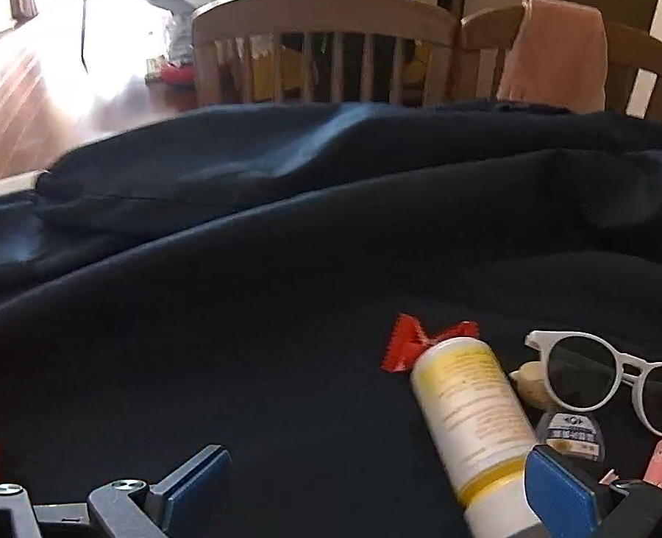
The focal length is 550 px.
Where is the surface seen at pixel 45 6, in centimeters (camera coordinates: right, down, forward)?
(-232.2, -214.6, 365.8)

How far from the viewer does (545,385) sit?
268 millimetres

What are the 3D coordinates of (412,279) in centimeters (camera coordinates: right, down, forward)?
(5.1, 0.6, 34.6)

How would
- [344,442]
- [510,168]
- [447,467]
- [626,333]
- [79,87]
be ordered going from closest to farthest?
[447,467]
[344,442]
[626,333]
[510,168]
[79,87]

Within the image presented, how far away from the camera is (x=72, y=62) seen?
2873 millimetres

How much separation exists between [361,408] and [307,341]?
53 millimetres

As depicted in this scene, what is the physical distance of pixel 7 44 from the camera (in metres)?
3.354

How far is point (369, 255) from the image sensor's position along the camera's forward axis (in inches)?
13.40

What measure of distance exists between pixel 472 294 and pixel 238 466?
179 millimetres

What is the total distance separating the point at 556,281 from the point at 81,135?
2.301 meters

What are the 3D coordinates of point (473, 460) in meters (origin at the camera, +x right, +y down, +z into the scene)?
(0.061, 0.083, 0.224)

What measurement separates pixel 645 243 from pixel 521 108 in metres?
0.165

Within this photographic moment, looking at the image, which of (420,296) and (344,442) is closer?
(344,442)

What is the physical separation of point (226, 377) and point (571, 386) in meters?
0.189

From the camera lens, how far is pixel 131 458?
26.4cm

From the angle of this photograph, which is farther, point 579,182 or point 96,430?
point 579,182

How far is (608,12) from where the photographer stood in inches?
75.63

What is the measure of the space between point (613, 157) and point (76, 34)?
149.39 inches

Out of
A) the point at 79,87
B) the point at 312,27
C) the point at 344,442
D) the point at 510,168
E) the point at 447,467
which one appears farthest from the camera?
the point at 79,87

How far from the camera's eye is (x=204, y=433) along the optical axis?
0.908 feet

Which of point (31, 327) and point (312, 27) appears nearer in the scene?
point (31, 327)

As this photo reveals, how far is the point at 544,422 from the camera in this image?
0.867 ft

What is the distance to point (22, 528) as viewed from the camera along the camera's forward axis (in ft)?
0.237
